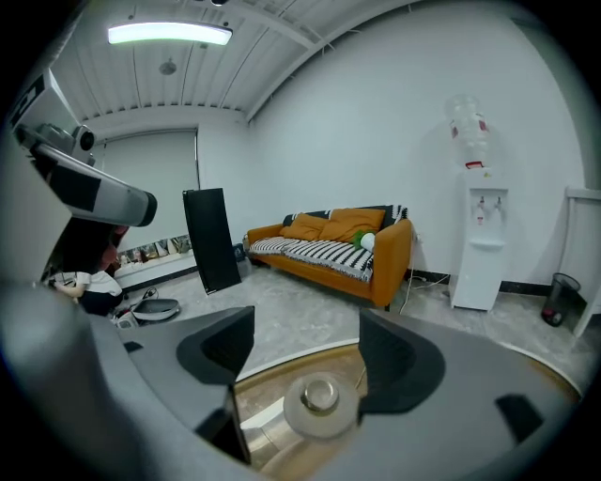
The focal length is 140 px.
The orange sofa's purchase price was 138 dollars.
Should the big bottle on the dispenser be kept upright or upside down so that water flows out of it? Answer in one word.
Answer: Inverted
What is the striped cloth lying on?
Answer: The orange sofa
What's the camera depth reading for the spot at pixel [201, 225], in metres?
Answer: 1.27
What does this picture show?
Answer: A wide-angle view past a gripper's jaws shows a room with an orange sofa, a water dispenser, a tall black panel and a person at the left edge.
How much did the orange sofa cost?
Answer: 138 dollars
